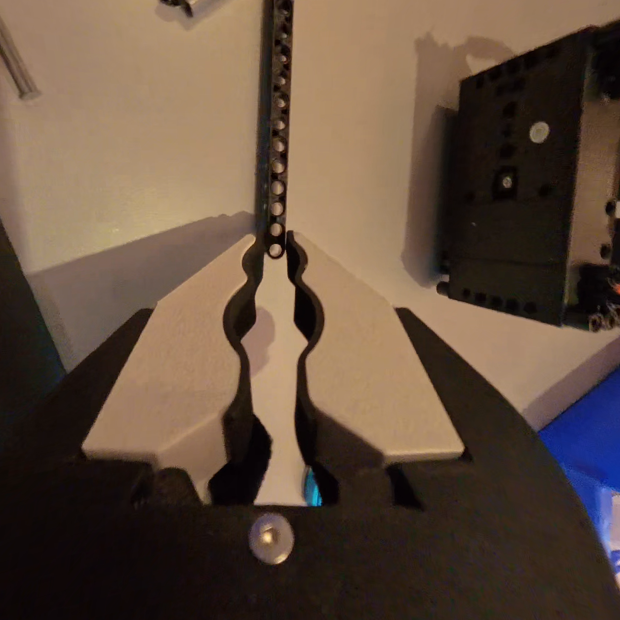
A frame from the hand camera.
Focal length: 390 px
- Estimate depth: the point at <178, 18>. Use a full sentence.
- The point at <178, 18> has a depth from the camera of 11.8 cm.
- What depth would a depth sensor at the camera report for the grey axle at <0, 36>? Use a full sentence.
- From the viewpoint of this photo, the grey axle at <0, 36> is 9.3 cm away.
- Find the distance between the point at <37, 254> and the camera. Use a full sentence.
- From the lens, the point at <37, 254> is about 11.5 cm away.
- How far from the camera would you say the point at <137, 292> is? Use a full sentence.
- In camera coordinates, the point at <137, 292> has a depth of 13.5 cm.
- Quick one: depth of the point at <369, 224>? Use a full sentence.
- The point at <369, 224> sits 18.5 cm from the camera.
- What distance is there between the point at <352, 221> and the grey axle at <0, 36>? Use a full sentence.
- Between the point at <352, 221> and the grey axle at <0, 36>, the distance is 14.2 cm.
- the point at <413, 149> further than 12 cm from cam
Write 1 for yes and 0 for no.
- 1
